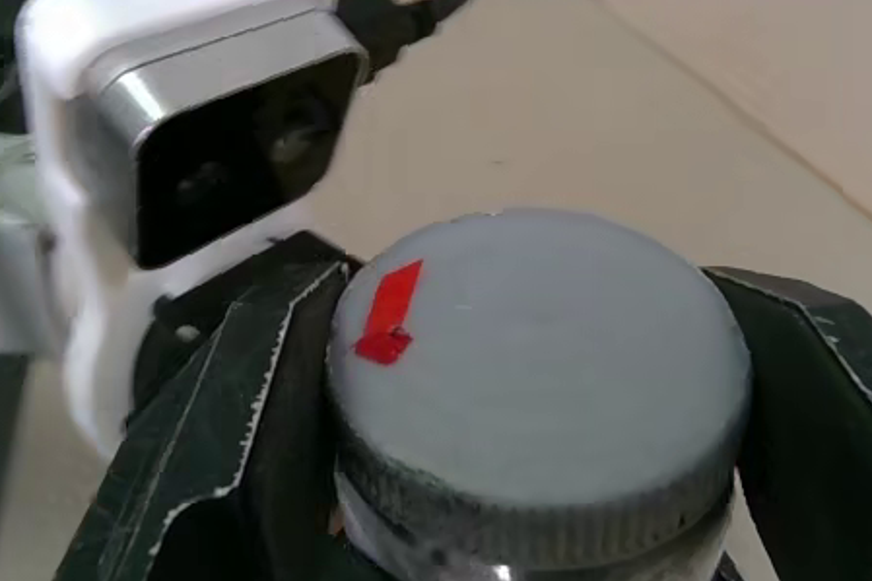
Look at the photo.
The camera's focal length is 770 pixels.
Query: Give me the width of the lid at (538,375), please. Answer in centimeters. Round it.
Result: It measures about 4 centimeters.
